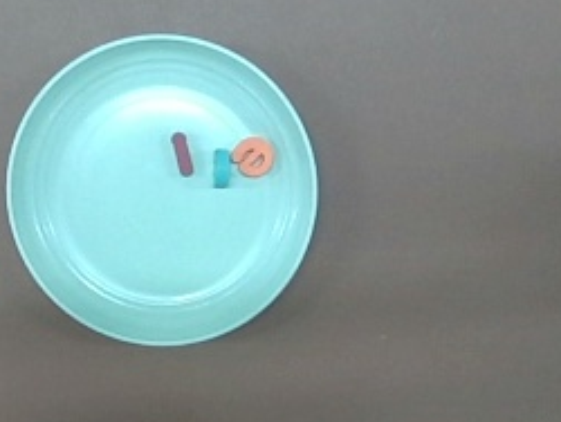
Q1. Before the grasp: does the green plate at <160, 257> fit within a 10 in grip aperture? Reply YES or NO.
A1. YES.

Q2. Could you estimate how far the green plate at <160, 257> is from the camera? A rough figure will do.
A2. 23 in.

